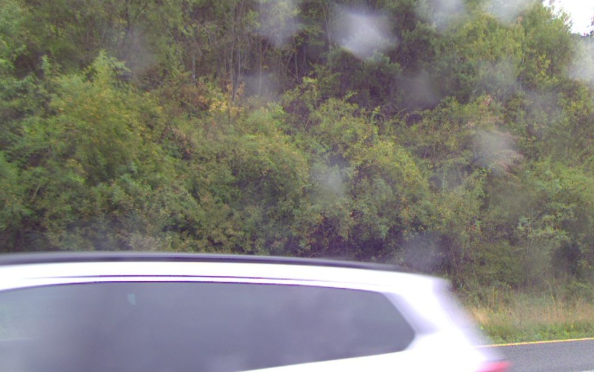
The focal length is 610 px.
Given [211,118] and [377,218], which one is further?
[211,118]

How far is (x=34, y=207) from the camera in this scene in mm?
12477

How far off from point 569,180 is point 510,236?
2.33m

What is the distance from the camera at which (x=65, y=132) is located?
11313 mm

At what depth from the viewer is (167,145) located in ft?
46.1

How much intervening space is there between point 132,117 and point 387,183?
22.5ft

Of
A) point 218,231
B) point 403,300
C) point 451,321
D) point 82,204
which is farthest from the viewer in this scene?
point 218,231

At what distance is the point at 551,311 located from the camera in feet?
10.9

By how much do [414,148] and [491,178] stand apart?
125 inches

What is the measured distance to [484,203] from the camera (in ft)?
54.2

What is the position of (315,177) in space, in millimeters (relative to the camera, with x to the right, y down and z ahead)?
(449, -195, 14459)

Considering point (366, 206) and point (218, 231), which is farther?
point (366, 206)

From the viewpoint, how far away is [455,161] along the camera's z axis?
52.2 feet

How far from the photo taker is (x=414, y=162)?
53.2 ft

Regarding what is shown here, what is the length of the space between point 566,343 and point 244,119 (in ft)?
36.7

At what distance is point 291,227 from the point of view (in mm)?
13143

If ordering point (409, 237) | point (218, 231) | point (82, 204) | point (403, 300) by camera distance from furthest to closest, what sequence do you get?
point (409, 237) → point (218, 231) → point (82, 204) → point (403, 300)

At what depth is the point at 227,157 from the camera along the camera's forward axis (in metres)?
13.5

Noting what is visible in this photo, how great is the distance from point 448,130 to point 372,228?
3.79m

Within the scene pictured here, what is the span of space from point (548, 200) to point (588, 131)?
25.8 ft

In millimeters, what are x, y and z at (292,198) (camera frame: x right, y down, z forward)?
(-83, 285, 13708)

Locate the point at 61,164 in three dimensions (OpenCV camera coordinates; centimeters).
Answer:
(-409, -33, 1114)
